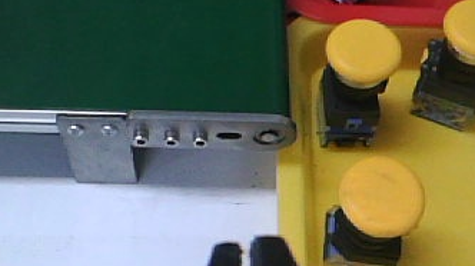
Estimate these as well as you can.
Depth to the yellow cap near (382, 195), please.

Around 12.1 inches.

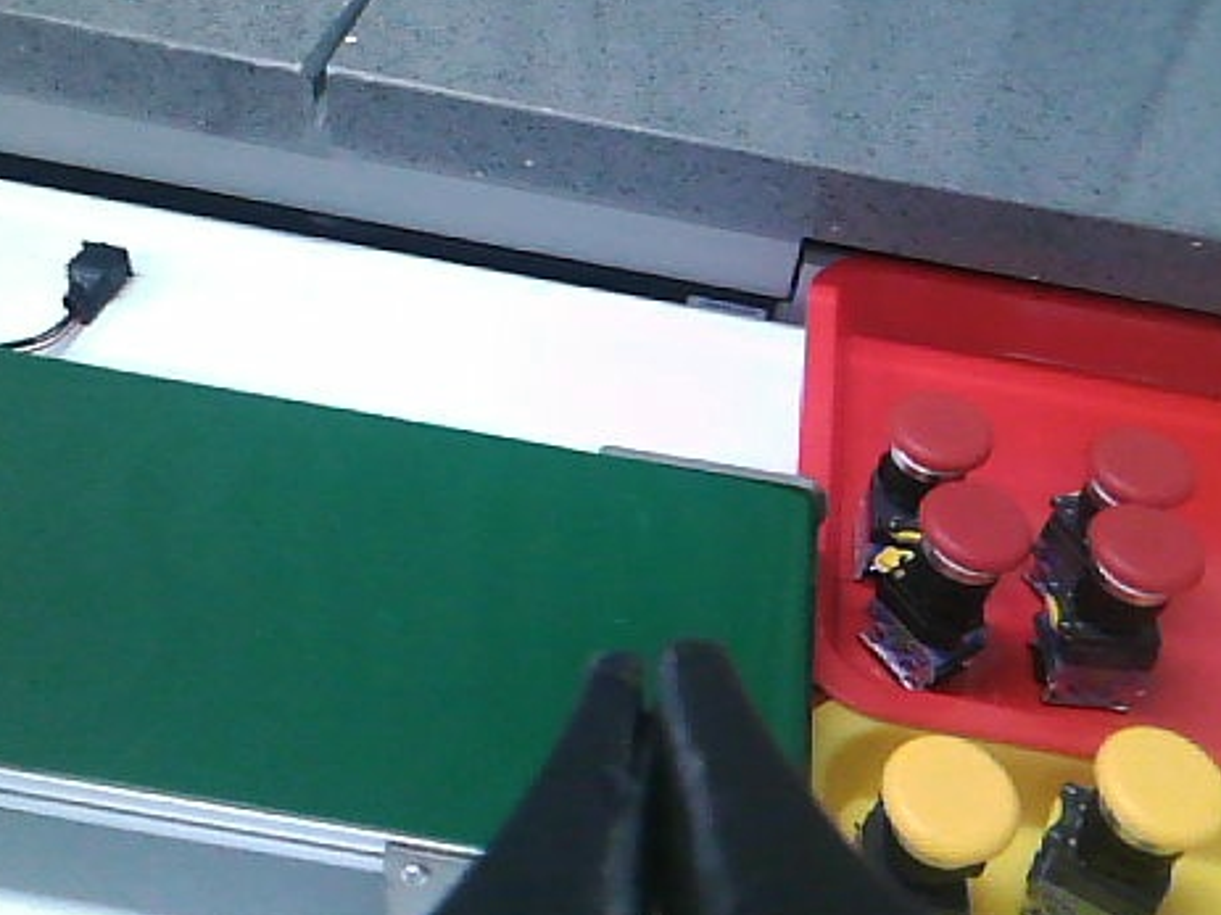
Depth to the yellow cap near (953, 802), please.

Around 13.8 inches.

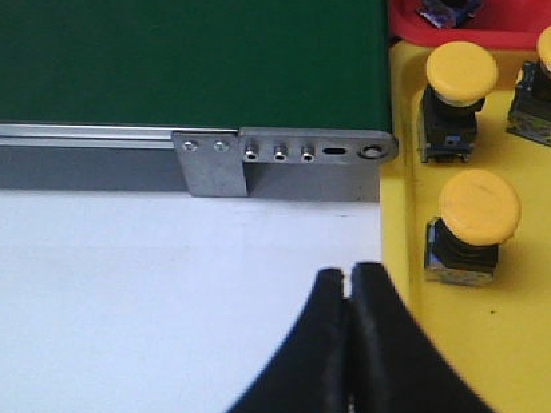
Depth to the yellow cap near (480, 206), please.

Around 11.9 inches.

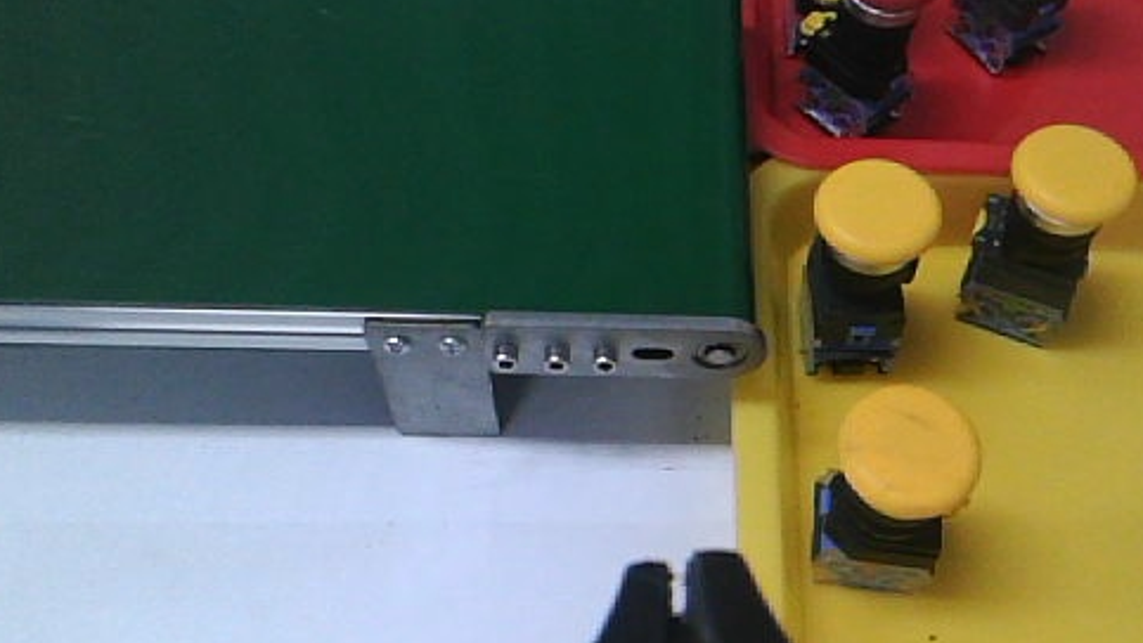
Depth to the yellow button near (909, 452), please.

Around 11.9 inches.

